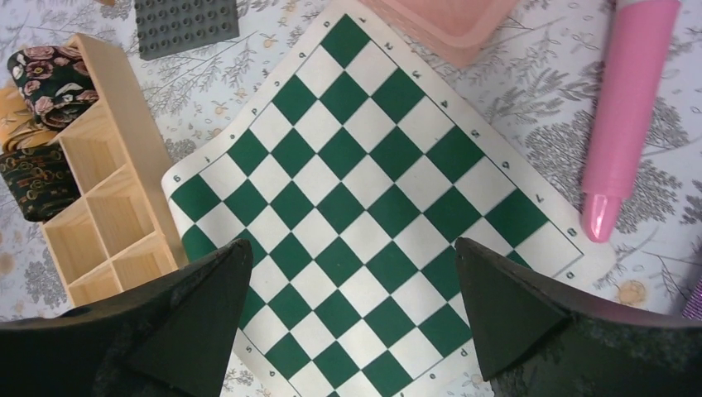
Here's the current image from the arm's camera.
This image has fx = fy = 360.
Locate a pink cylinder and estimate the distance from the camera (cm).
x=629, y=107, 24.6 cm
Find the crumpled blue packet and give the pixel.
I don't see a crumpled blue packet.
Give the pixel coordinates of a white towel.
This photo doesn't show any white towel.
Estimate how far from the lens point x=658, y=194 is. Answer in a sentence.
It's roughly 26.9 cm from the lens.
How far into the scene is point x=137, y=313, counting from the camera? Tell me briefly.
Somewhere near 7.3 cm.
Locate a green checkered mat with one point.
x=364, y=191
